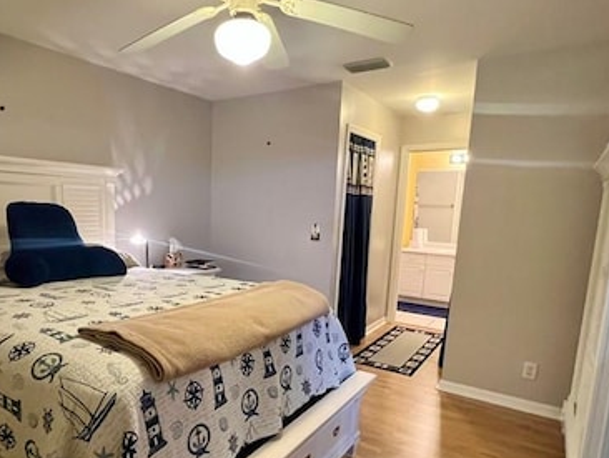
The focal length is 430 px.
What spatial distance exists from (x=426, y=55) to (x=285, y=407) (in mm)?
2449

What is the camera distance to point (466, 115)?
472 centimetres

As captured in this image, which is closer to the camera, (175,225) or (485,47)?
(485,47)

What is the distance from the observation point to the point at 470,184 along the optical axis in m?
3.25

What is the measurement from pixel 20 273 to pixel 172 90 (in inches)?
90.8

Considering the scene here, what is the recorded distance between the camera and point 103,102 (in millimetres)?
3212

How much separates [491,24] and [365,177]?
5.65ft

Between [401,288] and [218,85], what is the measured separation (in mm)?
3935

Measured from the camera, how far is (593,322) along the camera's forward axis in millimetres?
2402

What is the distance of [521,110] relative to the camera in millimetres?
3121

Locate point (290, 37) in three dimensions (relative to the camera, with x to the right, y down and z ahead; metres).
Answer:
(-0.13, -1.13, 2.79)

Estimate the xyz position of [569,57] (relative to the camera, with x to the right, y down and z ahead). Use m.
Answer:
(1.51, -0.98, 3.00)

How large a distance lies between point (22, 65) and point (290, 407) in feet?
8.75

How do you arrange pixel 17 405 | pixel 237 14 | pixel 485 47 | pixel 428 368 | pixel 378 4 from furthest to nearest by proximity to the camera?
pixel 428 368
pixel 485 47
pixel 378 4
pixel 237 14
pixel 17 405

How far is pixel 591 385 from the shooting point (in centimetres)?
205

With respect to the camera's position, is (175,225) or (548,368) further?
(175,225)

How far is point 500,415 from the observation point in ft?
9.85

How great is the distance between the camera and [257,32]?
1701 mm

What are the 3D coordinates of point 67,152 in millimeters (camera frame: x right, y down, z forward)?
(-1721, -544, 2949)

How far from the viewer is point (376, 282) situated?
4.76m

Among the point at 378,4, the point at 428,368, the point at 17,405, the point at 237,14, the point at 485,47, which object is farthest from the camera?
the point at 428,368

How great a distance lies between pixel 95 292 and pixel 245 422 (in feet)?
3.54

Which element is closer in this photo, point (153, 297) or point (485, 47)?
point (153, 297)
